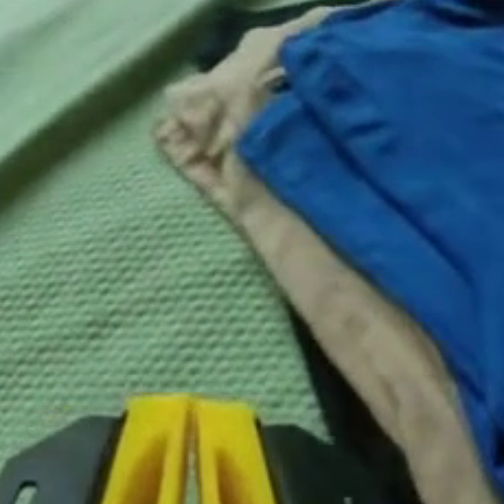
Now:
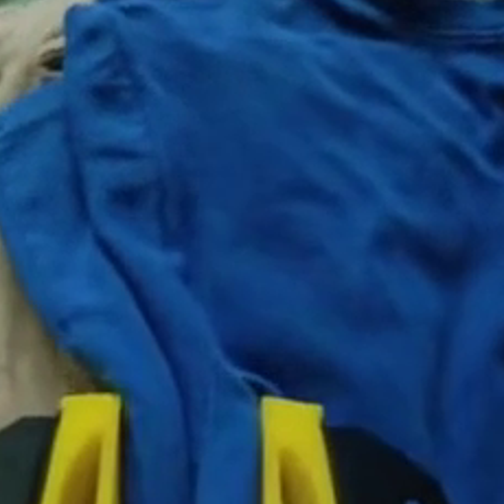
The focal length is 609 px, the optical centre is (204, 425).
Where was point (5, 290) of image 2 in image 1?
[307, 242]
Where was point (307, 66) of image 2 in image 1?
[455, 49]
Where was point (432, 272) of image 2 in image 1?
out of view
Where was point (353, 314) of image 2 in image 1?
out of view
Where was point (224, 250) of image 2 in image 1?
[470, 160]
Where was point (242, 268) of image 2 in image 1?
[487, 168]
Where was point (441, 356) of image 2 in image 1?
out of view
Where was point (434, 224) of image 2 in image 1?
out of view
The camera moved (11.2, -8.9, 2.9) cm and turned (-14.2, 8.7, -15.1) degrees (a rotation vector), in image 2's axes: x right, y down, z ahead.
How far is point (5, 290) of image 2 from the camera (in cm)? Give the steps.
Match in image 1: (307, 242)
Lens distortion: too large to triangulate
Depth by eye ≈ 22.1 cm
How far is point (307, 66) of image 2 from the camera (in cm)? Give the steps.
Match in image 1: (455, 49)
Lens distortion: too large to triangulate
Depth by eye ≈ 22.0 cm
